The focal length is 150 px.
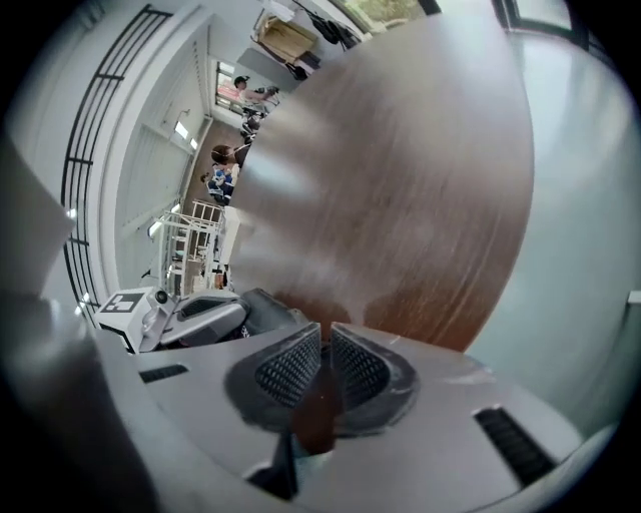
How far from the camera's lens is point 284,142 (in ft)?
1.146

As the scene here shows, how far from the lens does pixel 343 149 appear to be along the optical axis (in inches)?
7.00

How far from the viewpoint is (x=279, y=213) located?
0.274 m

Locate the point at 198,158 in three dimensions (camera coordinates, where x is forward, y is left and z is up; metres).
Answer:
(4.916, 5.473, 4.086)

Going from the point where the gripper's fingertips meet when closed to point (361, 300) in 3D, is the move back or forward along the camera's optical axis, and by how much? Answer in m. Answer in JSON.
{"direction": "forward", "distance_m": 0.023}

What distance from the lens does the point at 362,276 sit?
133 mm

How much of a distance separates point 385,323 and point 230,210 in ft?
2.416

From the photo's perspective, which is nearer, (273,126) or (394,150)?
(394,150)

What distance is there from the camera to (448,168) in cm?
8.9

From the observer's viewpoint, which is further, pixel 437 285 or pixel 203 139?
pixel 203 139

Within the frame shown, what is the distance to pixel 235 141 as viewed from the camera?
5471 millimetres

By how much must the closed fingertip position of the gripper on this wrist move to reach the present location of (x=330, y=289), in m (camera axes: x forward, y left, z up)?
(0.050, -0.014, 0.014)

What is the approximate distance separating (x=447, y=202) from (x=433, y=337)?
3.74 inches

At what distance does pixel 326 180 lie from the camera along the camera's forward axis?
0.192m

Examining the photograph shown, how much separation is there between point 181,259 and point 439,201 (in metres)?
3.265

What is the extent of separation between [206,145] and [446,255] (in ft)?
27.727

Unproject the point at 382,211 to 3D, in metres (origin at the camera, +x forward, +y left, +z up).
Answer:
(0.129, -0.053, 0.036)

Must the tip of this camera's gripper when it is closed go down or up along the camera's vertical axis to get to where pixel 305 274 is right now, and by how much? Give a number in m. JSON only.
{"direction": "up", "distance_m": 0.025}

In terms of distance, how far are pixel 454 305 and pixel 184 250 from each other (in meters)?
3.116

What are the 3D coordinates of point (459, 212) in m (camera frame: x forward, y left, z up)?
(0.083, -0.095, 0.027)

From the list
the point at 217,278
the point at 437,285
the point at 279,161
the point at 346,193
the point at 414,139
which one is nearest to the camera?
the point at 437,285

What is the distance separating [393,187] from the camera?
0.403 ft

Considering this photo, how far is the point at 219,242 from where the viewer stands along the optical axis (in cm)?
57.1

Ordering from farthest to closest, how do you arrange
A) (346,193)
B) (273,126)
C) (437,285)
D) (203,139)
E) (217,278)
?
(203,139), (217,278), (273,126), (346,193), (437,285)

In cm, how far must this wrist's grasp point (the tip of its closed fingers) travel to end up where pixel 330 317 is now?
4.7

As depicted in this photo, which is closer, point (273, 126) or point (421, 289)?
point (421, 289)

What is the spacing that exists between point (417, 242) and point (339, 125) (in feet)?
0.699
